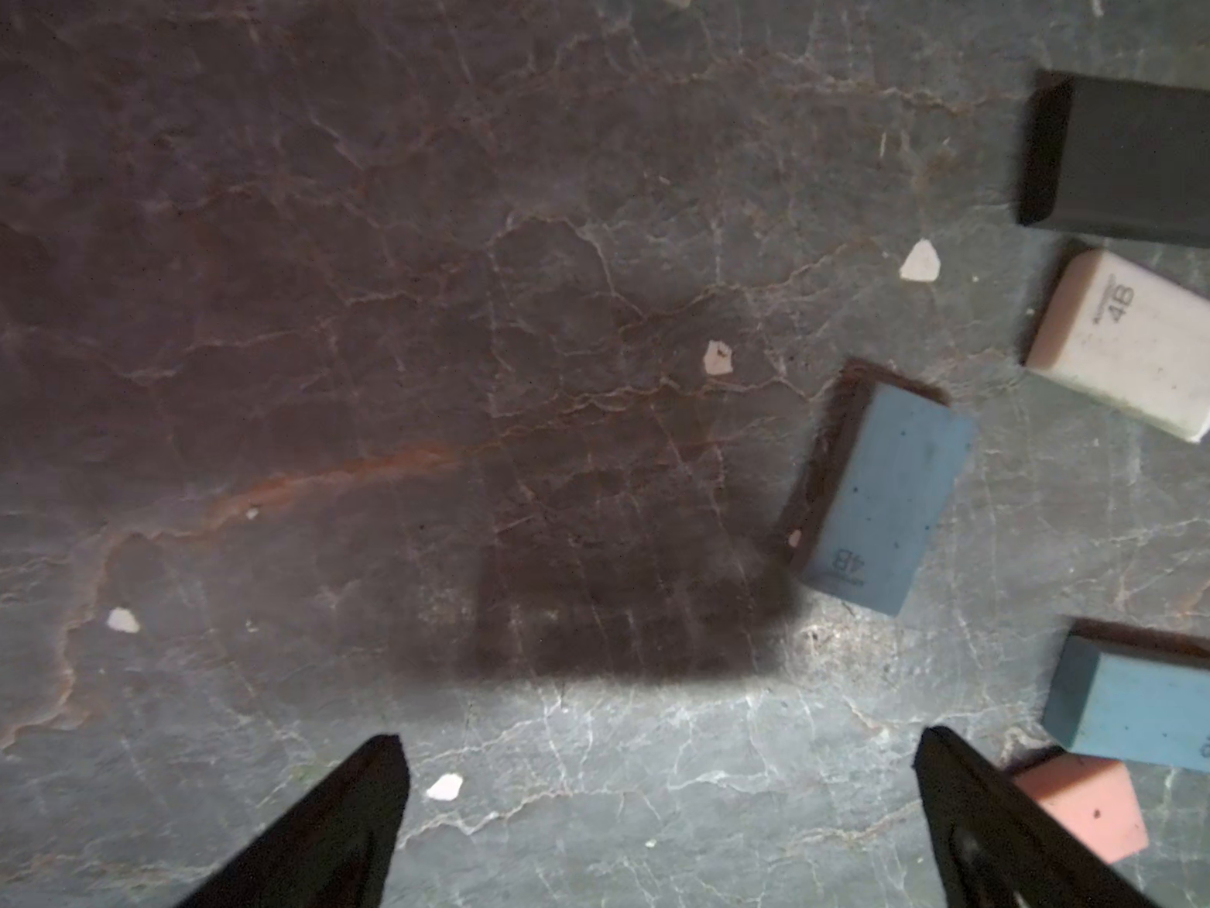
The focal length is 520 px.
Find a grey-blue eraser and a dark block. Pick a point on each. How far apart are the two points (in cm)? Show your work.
Grey-blue eraser: pixel (900, 456), depth ≈ 11.1 cm
Dark block: pixel (1148, 163), depth ≈ 10.4 cm
Offset in the image plane ≈ 7.2 cm
Depth offset = 11.1 - 10.4 = 0.7 cm
Distance = √(offset in the image plane² + depth offset²) = √(7.2² + 0.7²) = 7.2 cm
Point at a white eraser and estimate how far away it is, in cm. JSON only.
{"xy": [1138, 343], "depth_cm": 11.0}
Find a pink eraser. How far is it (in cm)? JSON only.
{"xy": [1081, 789], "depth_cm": 12.7}
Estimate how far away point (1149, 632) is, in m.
0.132
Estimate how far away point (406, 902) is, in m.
0.131
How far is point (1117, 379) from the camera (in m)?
0.111
